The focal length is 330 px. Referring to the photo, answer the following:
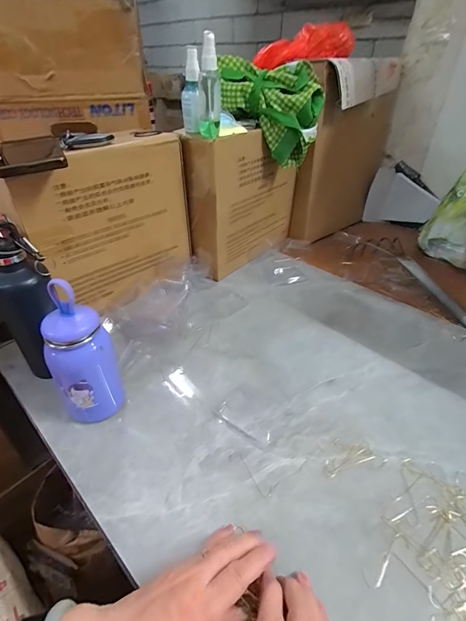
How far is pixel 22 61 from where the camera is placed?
605 millimetres

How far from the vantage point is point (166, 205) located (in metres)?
0.61

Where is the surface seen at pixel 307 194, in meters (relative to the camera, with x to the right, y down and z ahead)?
(0.181, -0.283, 0.808)

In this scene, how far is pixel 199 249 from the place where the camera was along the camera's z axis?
68.2cm

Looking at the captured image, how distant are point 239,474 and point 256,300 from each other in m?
0.35

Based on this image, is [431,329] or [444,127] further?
[444,127]

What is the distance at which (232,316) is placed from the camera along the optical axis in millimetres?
619

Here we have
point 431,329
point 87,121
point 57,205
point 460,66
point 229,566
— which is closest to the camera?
point 229,566

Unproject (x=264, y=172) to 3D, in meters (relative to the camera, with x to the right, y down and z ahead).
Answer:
(0.064, -0.284, 0.681)

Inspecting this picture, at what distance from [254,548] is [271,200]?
64.9 centimetres

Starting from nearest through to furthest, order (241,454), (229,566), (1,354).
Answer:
(229,566), (241,454), (1,354)

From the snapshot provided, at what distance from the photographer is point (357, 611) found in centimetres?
29.0

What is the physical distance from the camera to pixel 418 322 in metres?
0.61

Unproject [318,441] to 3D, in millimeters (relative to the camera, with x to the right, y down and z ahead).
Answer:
(107, 164, 416)

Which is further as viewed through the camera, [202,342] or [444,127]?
[444,127]

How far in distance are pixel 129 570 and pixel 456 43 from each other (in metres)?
1.14

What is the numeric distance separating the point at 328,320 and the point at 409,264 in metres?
0.25

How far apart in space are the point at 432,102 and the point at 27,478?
1.31 metres

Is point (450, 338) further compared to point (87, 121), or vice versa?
point (87, 121)

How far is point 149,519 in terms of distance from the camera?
0.34 metres

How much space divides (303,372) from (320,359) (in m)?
0.05

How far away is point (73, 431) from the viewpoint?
0.42 m

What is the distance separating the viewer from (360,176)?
0.92 m
